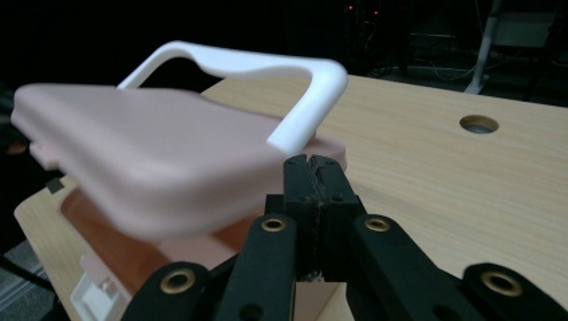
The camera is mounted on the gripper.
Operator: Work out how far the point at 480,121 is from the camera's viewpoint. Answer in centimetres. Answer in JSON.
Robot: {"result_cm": 44.5}
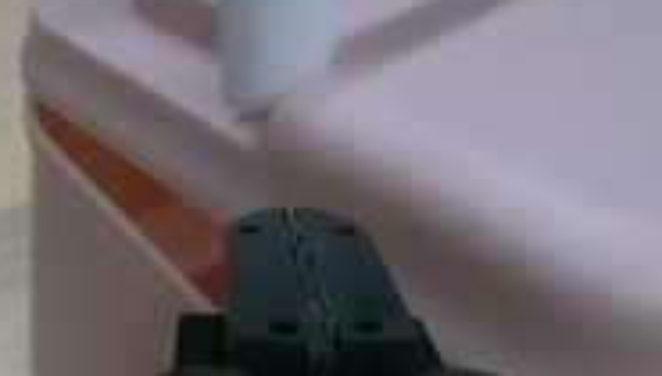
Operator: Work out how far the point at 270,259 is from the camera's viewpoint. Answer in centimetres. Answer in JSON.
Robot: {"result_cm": 9.4}
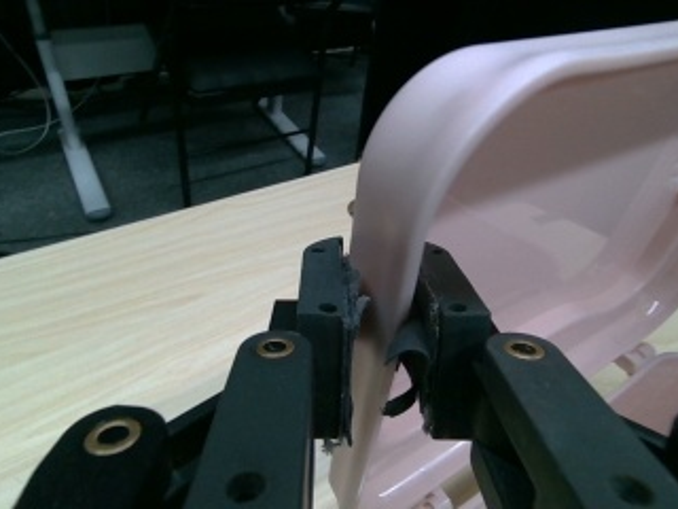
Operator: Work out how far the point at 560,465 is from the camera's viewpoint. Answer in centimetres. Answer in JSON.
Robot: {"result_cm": 4.9}
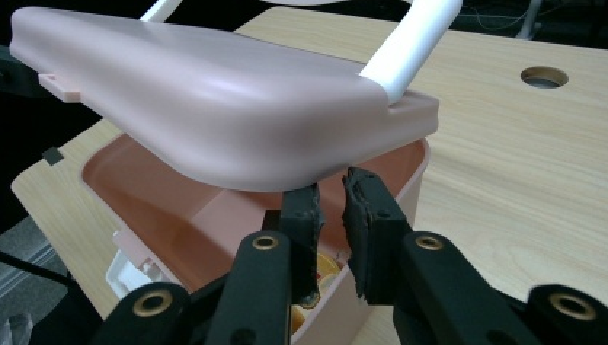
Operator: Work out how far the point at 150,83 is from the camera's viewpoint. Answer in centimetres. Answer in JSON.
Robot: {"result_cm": 8.6}
